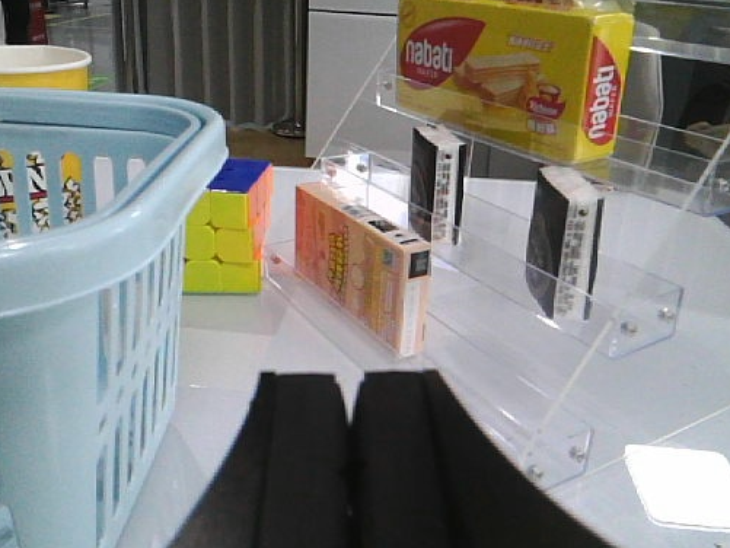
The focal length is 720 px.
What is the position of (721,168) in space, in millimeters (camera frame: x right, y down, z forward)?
(183, -55, 378)

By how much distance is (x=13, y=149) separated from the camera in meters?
0.392

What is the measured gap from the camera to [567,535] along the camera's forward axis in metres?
0.077

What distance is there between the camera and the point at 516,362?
517 mm

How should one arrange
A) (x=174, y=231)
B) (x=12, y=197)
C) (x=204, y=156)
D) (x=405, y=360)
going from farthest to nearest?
(x=405, y=360) > (x=12, y=197) > (x=204, y=156) > (x=174, y=231)

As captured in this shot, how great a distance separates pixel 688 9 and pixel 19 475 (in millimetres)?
435

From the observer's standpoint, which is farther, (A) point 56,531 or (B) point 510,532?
(A) point 56,531

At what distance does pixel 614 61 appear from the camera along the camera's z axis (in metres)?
0.437

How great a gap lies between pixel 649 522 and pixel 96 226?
0.315m

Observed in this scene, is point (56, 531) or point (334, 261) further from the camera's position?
point (334, 261)

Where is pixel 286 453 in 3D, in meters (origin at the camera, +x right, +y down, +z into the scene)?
(-0.010, 0.022, 0.091)

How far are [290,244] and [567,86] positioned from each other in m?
0.293

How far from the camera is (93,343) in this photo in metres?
0.250

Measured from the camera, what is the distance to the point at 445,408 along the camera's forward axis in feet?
0.333

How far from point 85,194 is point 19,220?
0.142 feet

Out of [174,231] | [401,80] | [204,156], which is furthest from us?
[401,80]

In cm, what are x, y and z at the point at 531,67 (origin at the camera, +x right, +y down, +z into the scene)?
(10.7, -13.3, 46.1)

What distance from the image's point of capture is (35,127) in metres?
0.389

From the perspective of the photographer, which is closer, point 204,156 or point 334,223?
point 204,156

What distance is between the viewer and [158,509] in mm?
371

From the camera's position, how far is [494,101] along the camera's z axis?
497 millimetres

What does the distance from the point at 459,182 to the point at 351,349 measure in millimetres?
140

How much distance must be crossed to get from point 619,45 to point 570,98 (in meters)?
0.041
